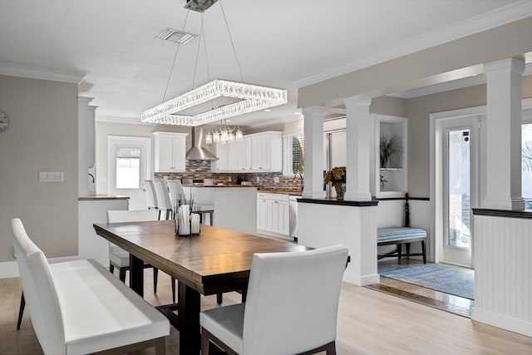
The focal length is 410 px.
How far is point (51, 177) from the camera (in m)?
5.043
